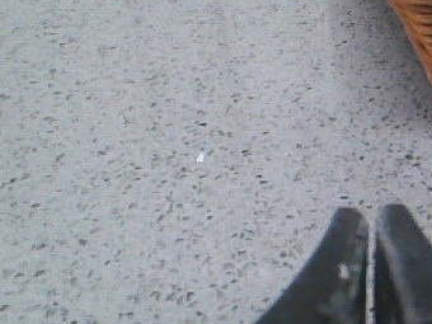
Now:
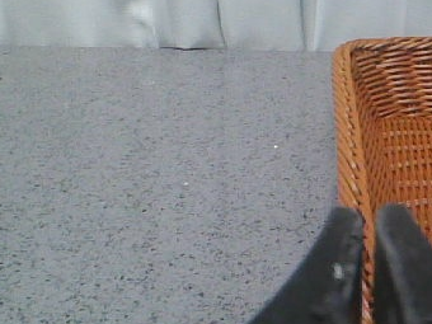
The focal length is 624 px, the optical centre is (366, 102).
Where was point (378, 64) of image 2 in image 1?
out of view
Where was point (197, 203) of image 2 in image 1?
out of view
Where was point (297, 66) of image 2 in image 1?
out of view
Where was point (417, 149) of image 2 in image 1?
out of view
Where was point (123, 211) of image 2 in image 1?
out of view
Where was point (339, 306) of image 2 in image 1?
on the gripper
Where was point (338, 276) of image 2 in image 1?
on the gripper
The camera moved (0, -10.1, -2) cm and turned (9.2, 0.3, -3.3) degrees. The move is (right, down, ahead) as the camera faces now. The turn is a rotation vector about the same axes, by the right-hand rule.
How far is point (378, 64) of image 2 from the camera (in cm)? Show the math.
Match in image 1: out of view, so can't triangulate
Depth ≈ 48.1 cm
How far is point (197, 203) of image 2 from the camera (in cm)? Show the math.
Match in image 1: out of view, so can't triangulate
Depth ≈ 39.6 cm
